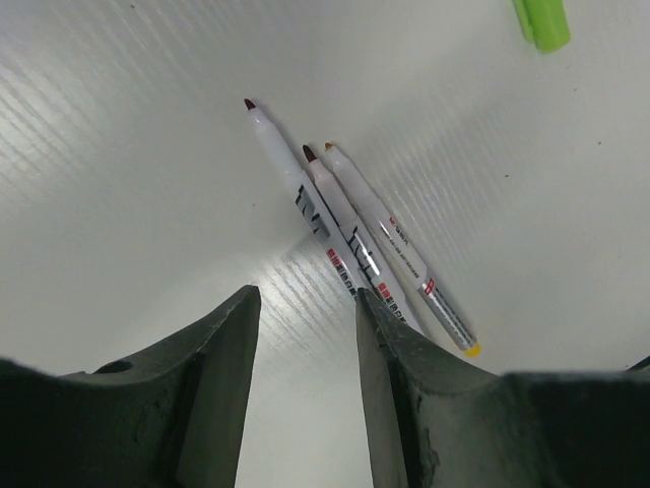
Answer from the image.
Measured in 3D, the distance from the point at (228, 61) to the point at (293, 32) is 1 in.
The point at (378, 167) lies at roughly 6 in from the camera.
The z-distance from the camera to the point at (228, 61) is 6 in.
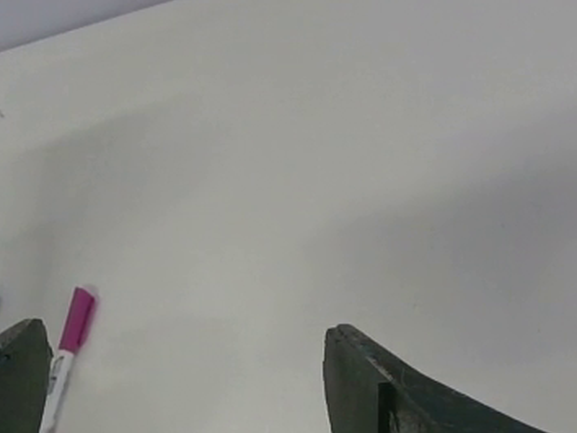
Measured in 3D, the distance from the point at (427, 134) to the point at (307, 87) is 4 in.
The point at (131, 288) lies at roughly 16 in from the camera.
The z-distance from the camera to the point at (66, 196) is 17 in.
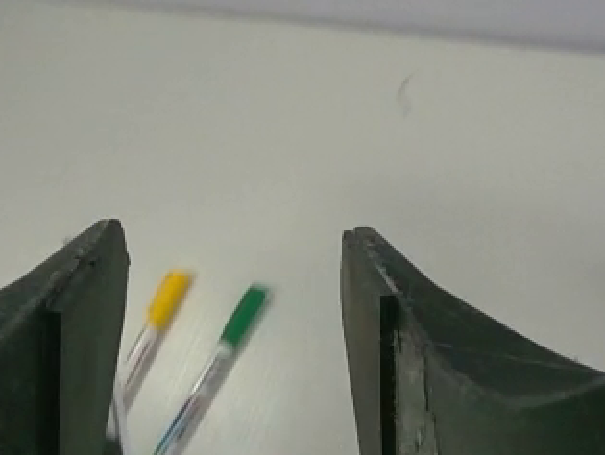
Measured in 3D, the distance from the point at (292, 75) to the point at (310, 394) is 10 in.
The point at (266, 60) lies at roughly 23 in from the camera.
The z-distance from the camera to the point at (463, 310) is 4 in.
